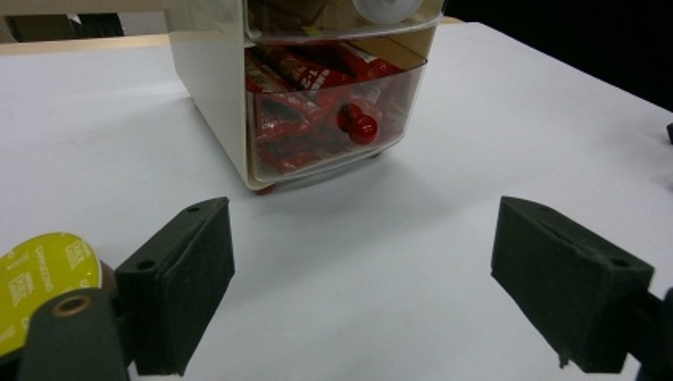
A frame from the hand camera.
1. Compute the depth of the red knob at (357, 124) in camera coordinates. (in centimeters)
19.4 centimeters
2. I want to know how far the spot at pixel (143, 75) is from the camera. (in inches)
12.8 inches
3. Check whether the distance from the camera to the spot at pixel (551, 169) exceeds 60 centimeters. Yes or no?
no
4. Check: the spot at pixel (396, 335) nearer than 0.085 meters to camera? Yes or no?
no
